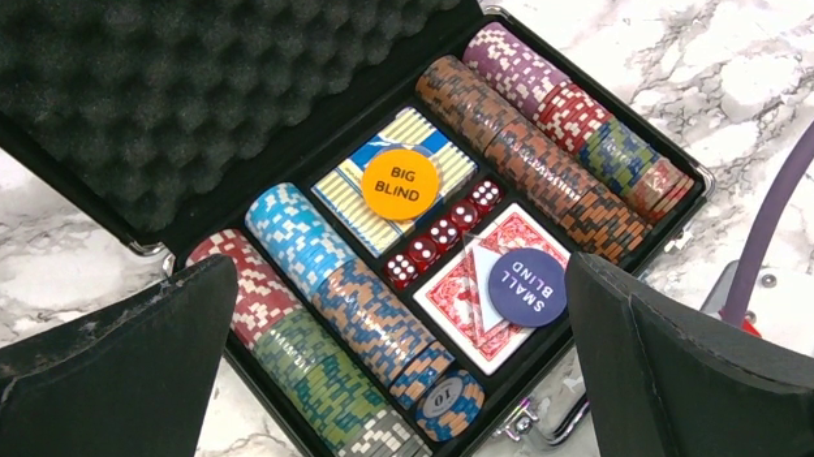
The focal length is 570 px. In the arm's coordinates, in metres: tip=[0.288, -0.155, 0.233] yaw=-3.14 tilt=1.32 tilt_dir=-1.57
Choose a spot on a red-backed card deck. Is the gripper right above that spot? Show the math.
Red-backed card deck: pixel (447, 296)
Spot straight below the gripper: (416, 369)
Offset right in the picture ≈ 0.018 m
Offset up in the picture ≈ 0.046 m
Picture right, in the arm's axes = (cos(yaw), sin(yaw)) = (cos(-3.14), sin(-3.14)) = (-1.000, -0.002)
Picture up, in the arm's axes = (-sin(yaw), cos(yaw)) = (0.002, -1.000)
Move = offset right × picture right + offset up × picture up = 0.018 × (-1.000, -0.002) + 0.046 × (0.002, -1.000) = (-0.018, -0.046) m
New position = tip + move = (0.288, -0.155) + (-0.018, -0.046) = (0.270, -0.201) m
Length of the move = √((-0.018)² + (-0.046)²) = 0.049 m
Lined up (within 0.02 m)? 0.049 ≥ 0.02, so no
